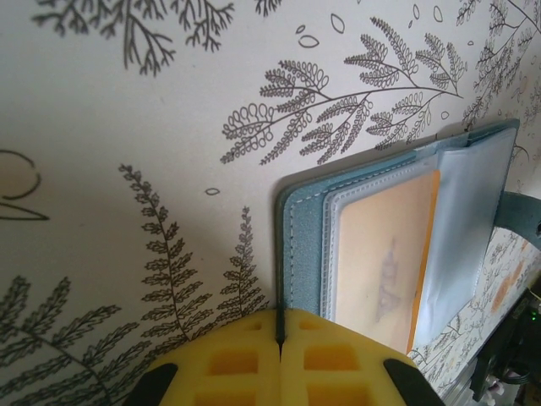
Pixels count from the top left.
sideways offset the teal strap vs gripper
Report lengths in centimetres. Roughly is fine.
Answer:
right: 14 cm
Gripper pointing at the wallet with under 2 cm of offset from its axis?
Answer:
no
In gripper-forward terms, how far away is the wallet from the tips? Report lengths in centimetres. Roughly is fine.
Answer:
2 cm
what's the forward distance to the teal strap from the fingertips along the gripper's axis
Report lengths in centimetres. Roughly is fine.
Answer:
9 cm
